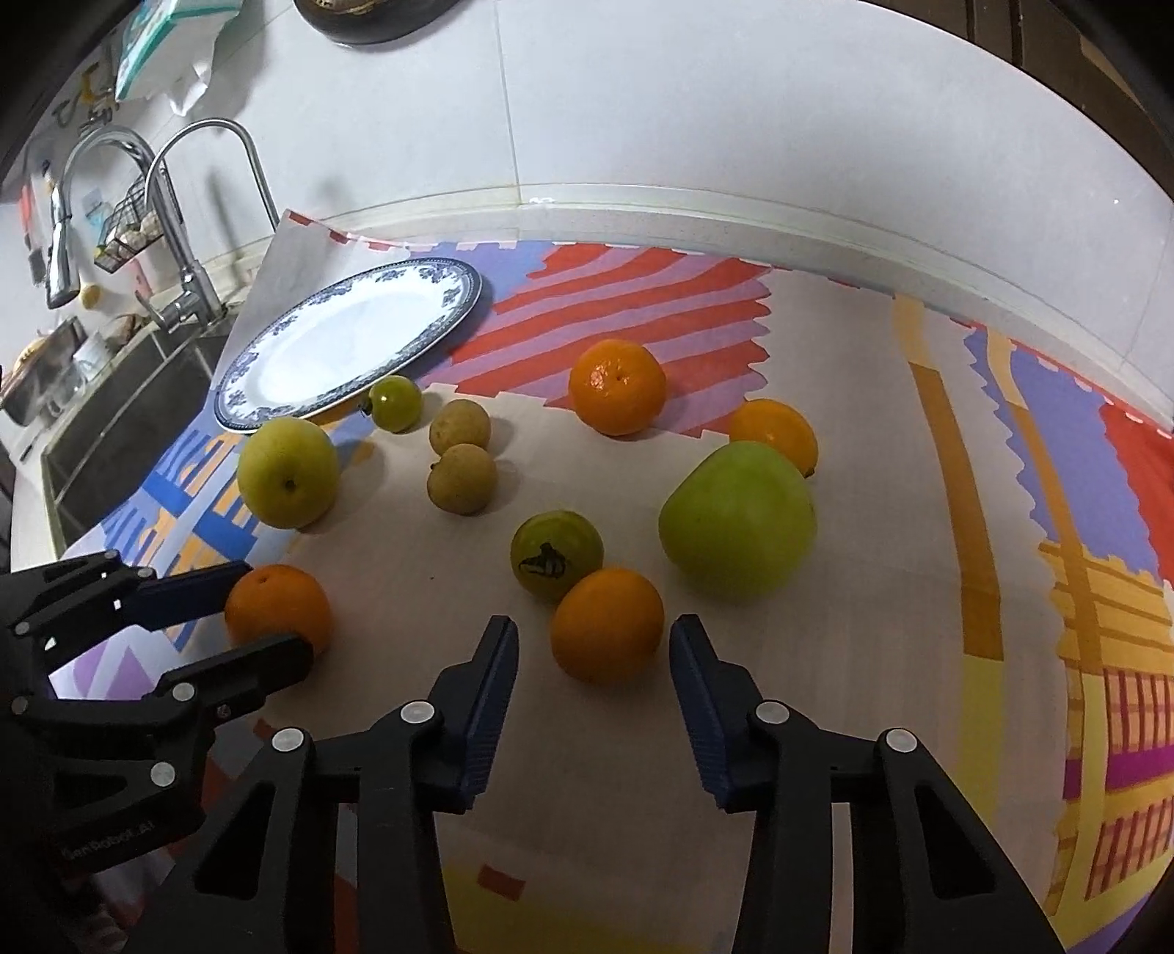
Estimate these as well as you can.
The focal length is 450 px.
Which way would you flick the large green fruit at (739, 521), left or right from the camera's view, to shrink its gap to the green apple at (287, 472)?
left
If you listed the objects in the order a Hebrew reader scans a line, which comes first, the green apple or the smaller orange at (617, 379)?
the smaller orange
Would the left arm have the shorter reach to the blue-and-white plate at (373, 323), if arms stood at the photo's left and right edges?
yes
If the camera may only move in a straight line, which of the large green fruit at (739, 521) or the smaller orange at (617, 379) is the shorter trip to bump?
the large green fruit
